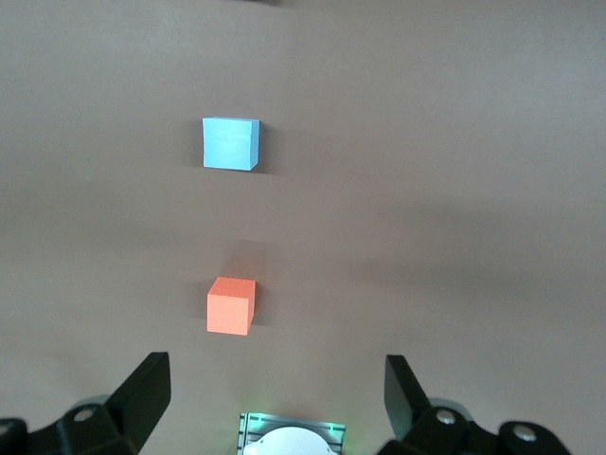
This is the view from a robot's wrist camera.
[request] What gripper opening do I need for the orange block at (230, 302) in centimetres?
[reply] Just about 6.7 centimetres.
[request] Tell me the distance between the camera and the blue block at (230, 137). Measure in centimetres.
[reply] The camera is 45.1 centimetres from the blue block at (230, 137).
